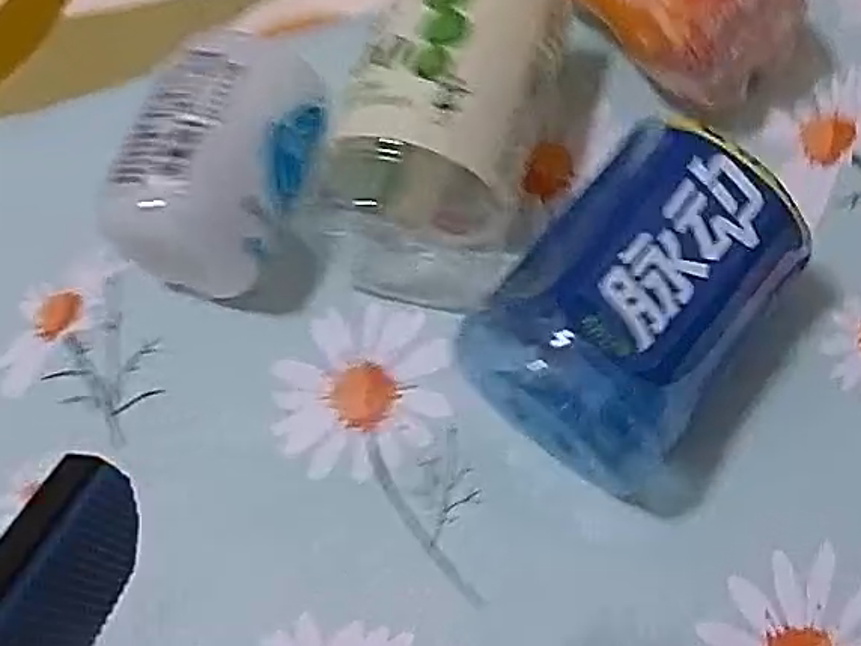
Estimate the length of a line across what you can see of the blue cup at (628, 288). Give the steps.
Actual span ≈ 6.0 cm
Endpoints: (546, 223), (726, 366)
Span in the image = √((726 - 546)² + (366 - 223)²) = 230 px
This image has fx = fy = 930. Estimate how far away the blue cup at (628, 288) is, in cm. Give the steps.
Depth = focal length · actual span / span in the image = 930 · 6.0 / 230 = 24.3 cm
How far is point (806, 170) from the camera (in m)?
0.302
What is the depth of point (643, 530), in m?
0.254
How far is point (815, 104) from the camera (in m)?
0.315
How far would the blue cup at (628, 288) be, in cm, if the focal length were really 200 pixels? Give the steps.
Depth = focal length · actual span / span in the image = 200 · 6.0 / 230 = 5.2 cm
